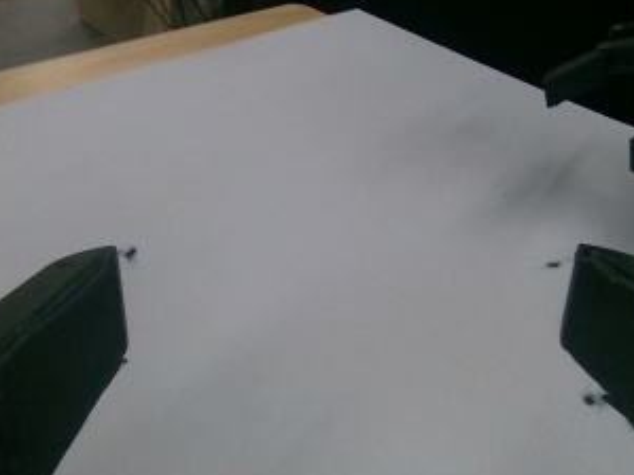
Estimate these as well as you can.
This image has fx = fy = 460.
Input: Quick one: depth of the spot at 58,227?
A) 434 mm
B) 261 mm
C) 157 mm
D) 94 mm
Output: B
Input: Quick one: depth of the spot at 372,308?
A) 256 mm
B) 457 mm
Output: A
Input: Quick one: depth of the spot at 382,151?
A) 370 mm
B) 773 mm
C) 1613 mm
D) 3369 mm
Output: A
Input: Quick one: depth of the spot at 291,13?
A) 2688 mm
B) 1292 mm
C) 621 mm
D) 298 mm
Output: C
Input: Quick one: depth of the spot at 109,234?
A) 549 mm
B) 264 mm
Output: B
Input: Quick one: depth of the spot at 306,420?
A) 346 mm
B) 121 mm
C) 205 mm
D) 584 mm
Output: C
